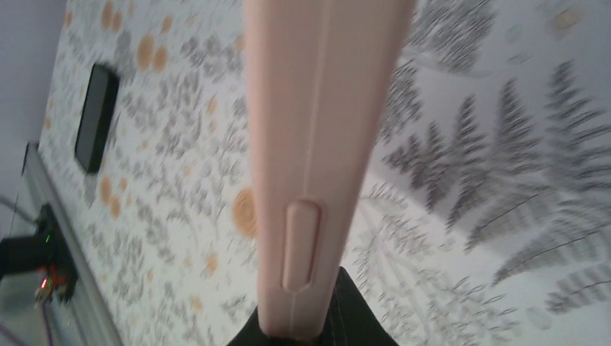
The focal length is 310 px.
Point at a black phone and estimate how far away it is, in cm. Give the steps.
Position in the image: (102, 88)
Endpoints: (84, 170), (108, 67)
Span in pixels = √((108 - 84)² + (170 - 67)²) = 106 px
Actual span ≈ 15.1 cm
Distance from the camera = focal length × actual span / span in pixels = 310 × 15.1 / 106 = 44.2 cm
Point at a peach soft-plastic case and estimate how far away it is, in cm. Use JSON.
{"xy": [323, 43], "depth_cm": 3.7}
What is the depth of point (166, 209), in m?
0.325
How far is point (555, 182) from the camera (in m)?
0.132
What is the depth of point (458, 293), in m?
0.153
